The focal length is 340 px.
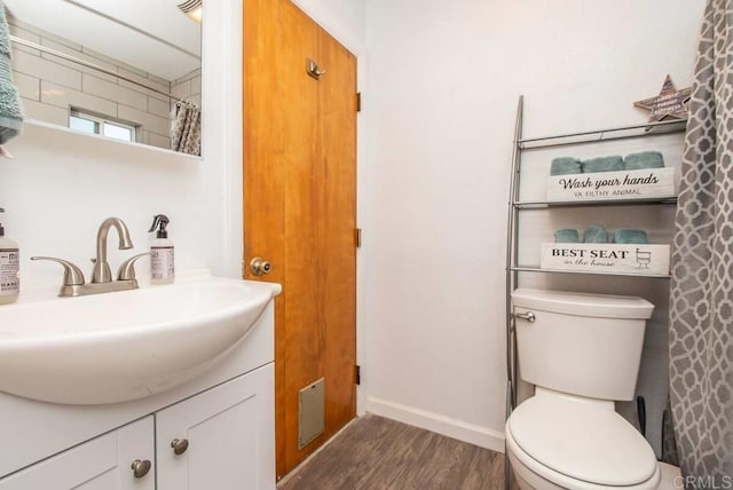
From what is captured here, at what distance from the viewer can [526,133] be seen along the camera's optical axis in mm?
1535

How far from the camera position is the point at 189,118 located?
1.08m

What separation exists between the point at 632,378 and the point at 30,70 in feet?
6.34

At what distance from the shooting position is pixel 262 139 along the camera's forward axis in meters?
1.29

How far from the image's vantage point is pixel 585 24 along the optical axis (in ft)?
4.62

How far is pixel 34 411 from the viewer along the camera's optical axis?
0.52 m

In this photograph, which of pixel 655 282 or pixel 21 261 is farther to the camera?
pixel 655 282

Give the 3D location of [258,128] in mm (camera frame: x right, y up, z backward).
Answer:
(-403, 433, -1271)

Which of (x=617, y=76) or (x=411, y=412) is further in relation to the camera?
(x=411, y=412)

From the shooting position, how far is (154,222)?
0.99 metres

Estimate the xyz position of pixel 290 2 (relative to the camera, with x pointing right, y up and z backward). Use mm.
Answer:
(-313, 994, -1399)

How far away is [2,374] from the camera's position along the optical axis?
47 centimetres

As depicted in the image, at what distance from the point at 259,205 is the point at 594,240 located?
1273mm

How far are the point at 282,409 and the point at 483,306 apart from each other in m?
1.01

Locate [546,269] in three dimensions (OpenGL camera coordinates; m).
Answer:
(0.69, -0.09, -1.30)

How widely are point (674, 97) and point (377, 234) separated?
134 cm

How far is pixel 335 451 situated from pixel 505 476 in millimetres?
747

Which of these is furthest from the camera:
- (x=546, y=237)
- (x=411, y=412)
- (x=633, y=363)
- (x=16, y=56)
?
(x=411, y=412)

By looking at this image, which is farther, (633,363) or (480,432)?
(480,432)

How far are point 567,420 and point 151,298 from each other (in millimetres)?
1282

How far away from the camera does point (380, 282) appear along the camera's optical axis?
192 cm

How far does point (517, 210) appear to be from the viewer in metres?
1.55

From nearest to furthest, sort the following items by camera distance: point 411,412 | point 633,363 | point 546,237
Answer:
1. point 633,363
2. point 546,237
3. point 411,412
